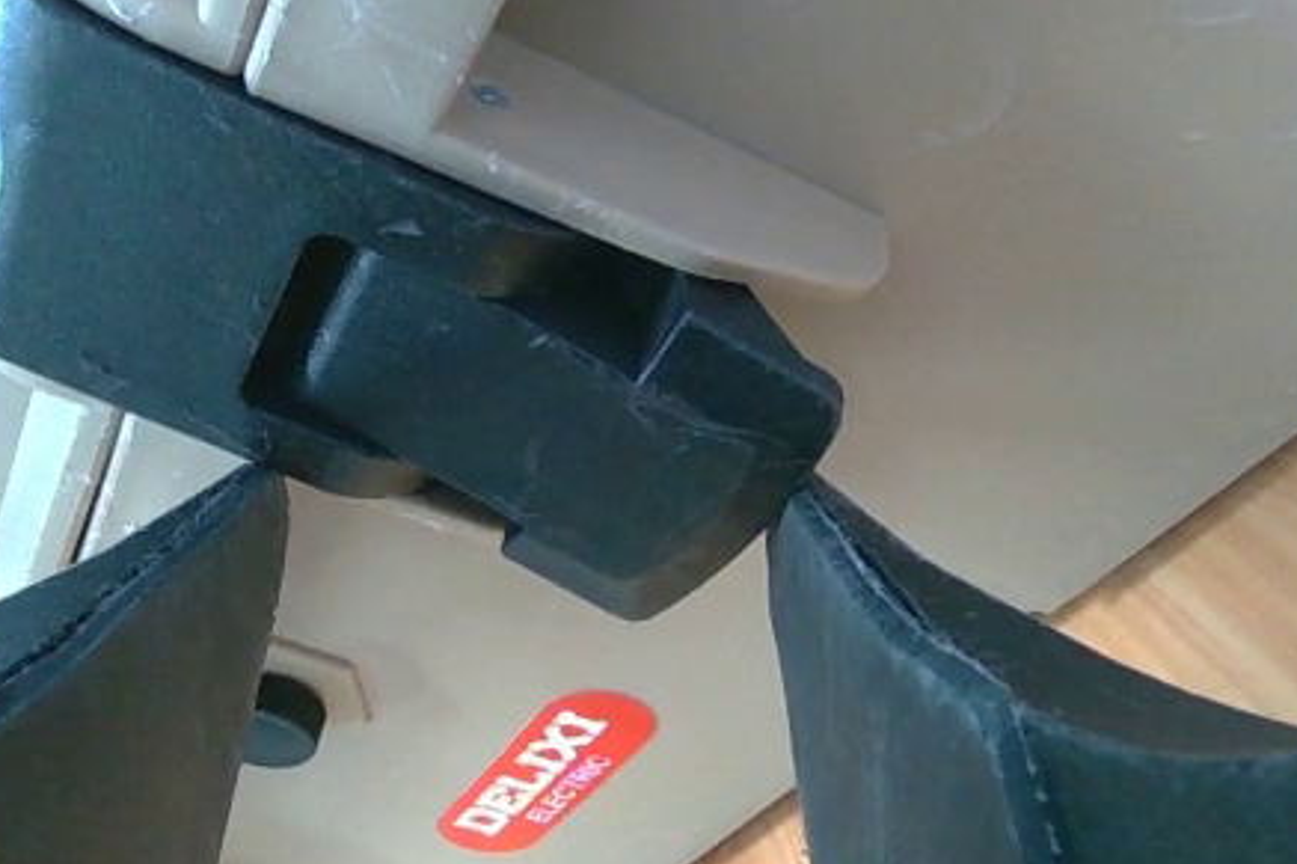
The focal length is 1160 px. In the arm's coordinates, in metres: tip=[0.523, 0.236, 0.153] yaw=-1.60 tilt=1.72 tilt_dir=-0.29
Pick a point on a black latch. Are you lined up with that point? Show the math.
Black latch: pixel (164, 244)
Where the gripper would land if lowered vertically: (1203, 798)
Error right in the image ≈ 0.019 m (measured parallel to the ground, though from here the point appears left of the landing spot)
Error up in the image ≈ -0.011 m (measured parallel to the ground, though from here the point appears above the landing spot)
Image right, in the arm's axes = (cos(yaw), sin(yaw)) = (cos(-1.60), sin(-1.60)) = (-0.029, -1.000)
Image up, in the arm's axes = (-sin(yaw), cos(yaw)) = (1.000, -0.029)
Move = error right * image right + error up * image up = 0.019 * (-0.029, -1.000) + (-0.011) * (1.000, -0.029) = (-0.012, -0.019) m
New position = tip + move = (0.523, 0.236) + (-0.012, -0.019) = (0.511, 0.217) m
Distance to move = sqrt((-0.012)^2 + (-0.019)^2) = 0.022 m
Lined up (within 0.02 m)? 0.022 >= 0.02, so no
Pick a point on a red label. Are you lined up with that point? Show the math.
Red label: pixel (586, 734)
Where the gripper would land if lowered vertically: (1203, 798)
Error right in the image ≈ -0.077 m
Error up in the image ≈ 0.040 m
Image right, in the arm's axes = (cos(yaw), sin(yaw)) = (cos(-1.60), sin(-1.60)) = (-0.029, -1.000)
Image up, in the arm's axes = (-sin(yaw), cos(yaw)) = (1.000, -0.029)
Move = error right * image right + error up * image up = -0.077 * (-0.029, -1.000) + 0.040 * (1.000, -0.029) = (0.042, 0.076) m
New position = tip + move = (0.523, 0.236) + (0.042, 0.076) = (0.565, 0.312) m
Distance to move = sqrt(0.042^2 + 0.076^2) = 0.087 m
Lined up (within 0.02 m)? 0.087 >= 0.02, so no
